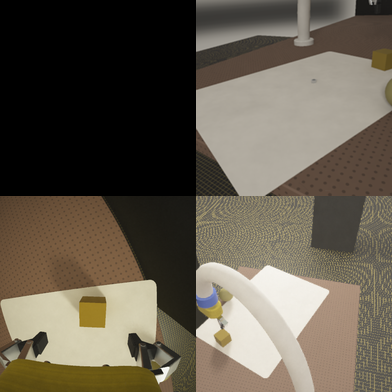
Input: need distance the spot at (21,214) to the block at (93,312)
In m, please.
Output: 0.277
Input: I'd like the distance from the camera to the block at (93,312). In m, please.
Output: 0.219
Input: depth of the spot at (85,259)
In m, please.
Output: 0.246
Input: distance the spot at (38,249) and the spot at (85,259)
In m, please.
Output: 0.106
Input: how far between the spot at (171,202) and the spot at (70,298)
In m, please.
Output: 0.461
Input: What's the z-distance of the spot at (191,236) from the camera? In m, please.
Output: 0.326
